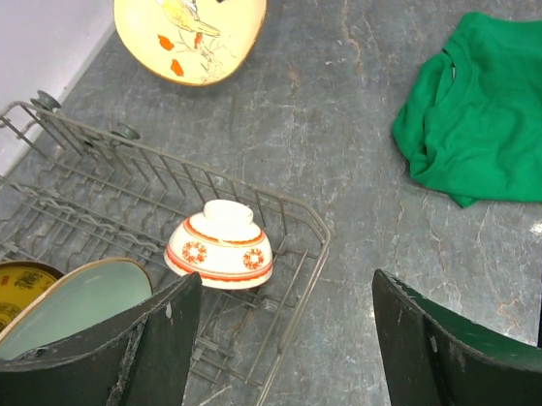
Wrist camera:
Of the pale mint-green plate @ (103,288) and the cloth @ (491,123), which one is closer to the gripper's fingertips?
pale mint-green plate

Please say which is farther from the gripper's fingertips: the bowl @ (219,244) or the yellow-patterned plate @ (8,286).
yellow-patterned plate

